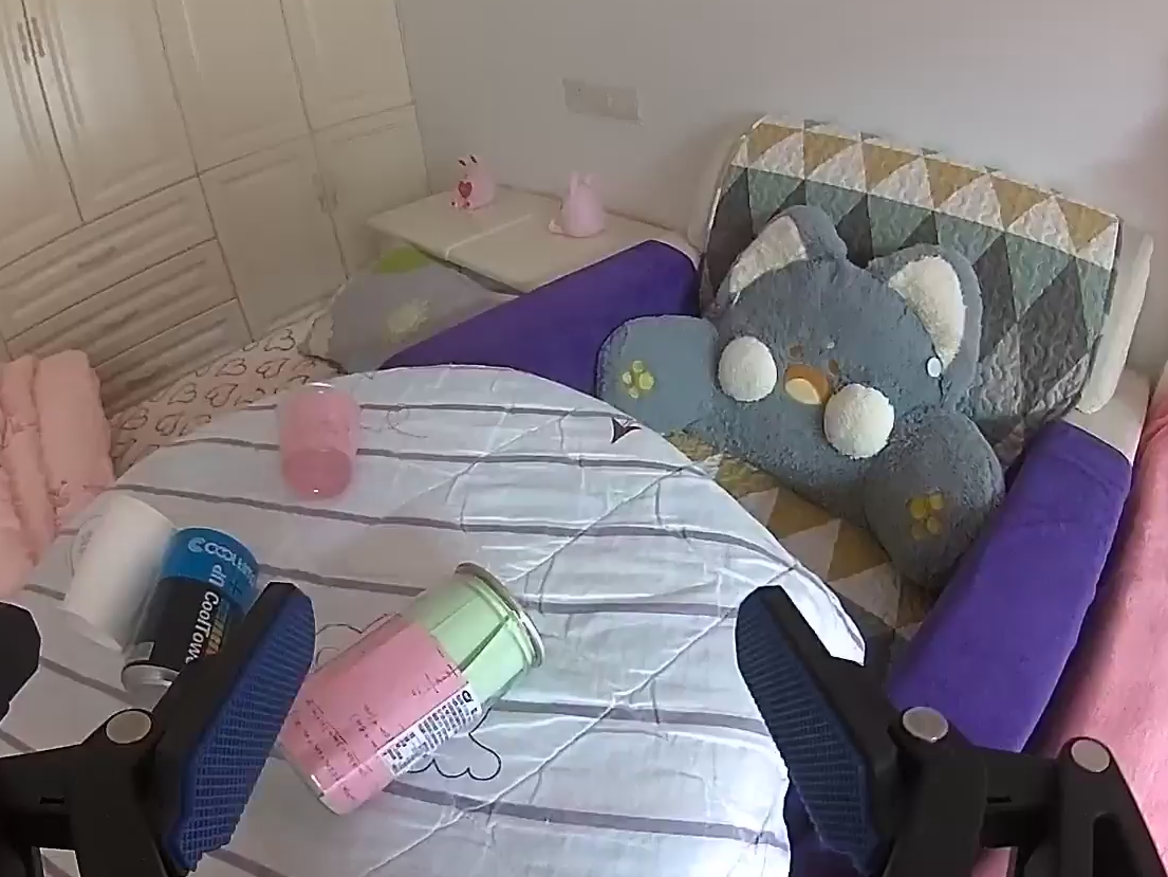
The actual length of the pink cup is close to 8.5 centimetres.
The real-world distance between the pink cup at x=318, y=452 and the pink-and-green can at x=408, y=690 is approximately 22.0 centimetres.
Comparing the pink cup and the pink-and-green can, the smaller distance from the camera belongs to the pink-and-green can.
